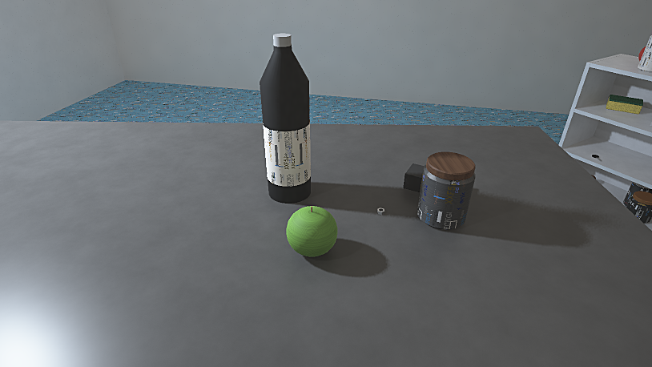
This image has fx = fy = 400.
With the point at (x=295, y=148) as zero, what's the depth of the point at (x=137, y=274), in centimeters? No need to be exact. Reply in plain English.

Close to -11 cm.

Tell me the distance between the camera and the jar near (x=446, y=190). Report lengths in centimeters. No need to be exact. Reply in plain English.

Maybe 68 cm.

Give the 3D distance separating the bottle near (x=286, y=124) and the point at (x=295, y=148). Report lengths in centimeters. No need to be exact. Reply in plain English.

~5 cm

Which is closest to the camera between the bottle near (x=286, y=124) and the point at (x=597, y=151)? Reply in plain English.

The bottle near (x=286, y=124).

